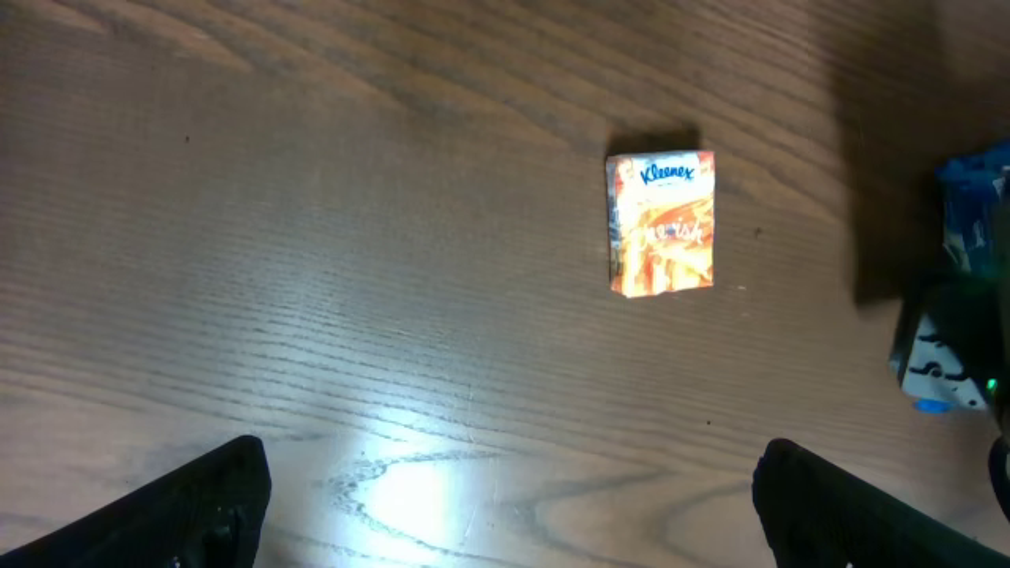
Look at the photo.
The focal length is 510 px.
[request] How wide should I open the fingers to get around the small orange tissue pack at (660,183)? [centimeters]
[reply] I'd say 5.7 cm.
[request] Depth reading at the small orange tissue pack at (660,183)? [centimeters]
[reply] Roughly 26.1 cm.
